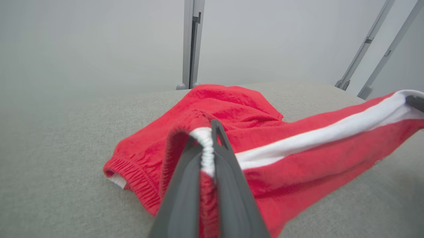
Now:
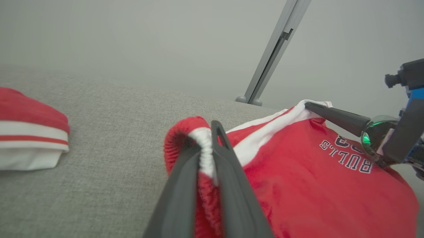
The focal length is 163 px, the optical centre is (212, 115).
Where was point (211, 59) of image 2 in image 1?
[137, 58]
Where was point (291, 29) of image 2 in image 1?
[199, 12]
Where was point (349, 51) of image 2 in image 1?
[257, 18]
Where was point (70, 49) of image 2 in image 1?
out of view
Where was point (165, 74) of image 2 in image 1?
[97, 85]
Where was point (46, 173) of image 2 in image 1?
out of view
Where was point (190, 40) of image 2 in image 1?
[109, 45]
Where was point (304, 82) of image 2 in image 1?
[230, 55]
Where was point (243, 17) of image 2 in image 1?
[151, 11]
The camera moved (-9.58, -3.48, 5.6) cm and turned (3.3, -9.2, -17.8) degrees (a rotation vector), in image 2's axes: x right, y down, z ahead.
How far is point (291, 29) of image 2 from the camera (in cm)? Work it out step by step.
Match in image 1: (199, 12)
Lens distortion: small
Without the rotation = (199, 12) rotated by (-3.3, 9.2, 17.8) degrees = (255, 28)
Parallax in x = 255 - 291 = -36 px
Pixels from centre = 255 - 212 = 43 px
Depth = (focal length × move right - pixels from centre × move ahead) / parallax = (163 × (-9.58) - 43 × 5.6) / (-36) = (-1561.54 - 240.8) / (-36) = -1802.34 / (-36) = 50.1 cm
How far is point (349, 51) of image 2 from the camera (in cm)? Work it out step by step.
Match in image 1: (257, 18)
Lens distortion: too large to triangulate
Depth ≈ 53.5 cm
